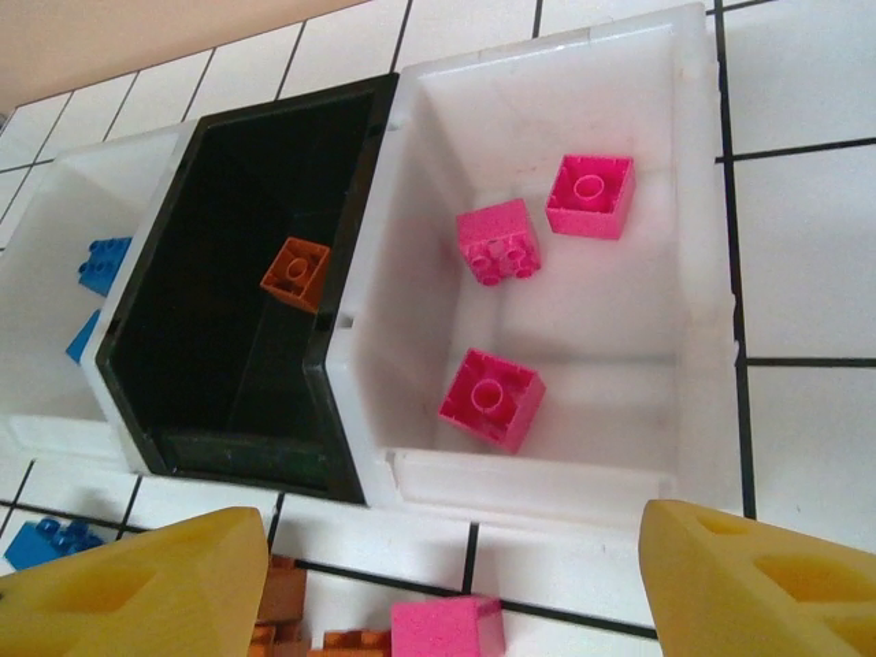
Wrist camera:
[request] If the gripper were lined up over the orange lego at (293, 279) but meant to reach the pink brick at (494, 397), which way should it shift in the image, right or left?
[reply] Right
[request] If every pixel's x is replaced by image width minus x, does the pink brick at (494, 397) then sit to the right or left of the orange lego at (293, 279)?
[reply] Left
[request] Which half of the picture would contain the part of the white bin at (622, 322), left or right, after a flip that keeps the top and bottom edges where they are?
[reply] Left
